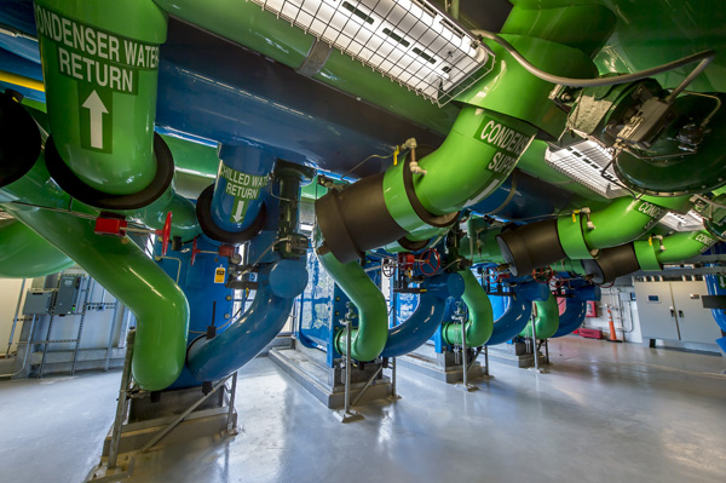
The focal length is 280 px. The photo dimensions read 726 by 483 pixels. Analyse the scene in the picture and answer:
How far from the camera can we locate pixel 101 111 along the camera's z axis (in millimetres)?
808

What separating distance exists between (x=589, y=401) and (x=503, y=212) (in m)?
2.88

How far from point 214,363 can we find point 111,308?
4251mm

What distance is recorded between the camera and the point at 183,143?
7.09 feet

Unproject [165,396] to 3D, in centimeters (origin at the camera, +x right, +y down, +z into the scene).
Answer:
(-175, 137, 247)

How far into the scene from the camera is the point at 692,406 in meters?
3.38

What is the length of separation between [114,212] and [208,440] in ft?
6.87

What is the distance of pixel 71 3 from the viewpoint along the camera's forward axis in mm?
657

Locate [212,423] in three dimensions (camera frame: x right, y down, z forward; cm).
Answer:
(-135, 163, 250)

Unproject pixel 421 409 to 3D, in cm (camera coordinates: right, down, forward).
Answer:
(66, 188, 312)

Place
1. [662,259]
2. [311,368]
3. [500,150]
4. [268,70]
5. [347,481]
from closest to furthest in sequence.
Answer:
1. [500,150]
2. [268,70]
3. [347,481]
4. [662,259]
5. [311,368]

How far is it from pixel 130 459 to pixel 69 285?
3.74 metres

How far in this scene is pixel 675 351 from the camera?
706cm

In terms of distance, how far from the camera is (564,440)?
8.25ft

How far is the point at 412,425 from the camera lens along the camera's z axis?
272 cm

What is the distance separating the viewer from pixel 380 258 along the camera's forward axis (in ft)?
13.1

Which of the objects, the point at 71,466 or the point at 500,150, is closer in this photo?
the point at 500,150

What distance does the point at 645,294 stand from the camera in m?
7.44

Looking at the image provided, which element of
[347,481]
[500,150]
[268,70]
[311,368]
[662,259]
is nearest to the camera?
[500,150]

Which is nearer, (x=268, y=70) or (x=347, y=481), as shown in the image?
(x=268, y=70)

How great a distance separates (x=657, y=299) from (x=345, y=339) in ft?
29.1

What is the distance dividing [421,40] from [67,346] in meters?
6.36

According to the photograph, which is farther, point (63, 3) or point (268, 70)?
point (268, 70)
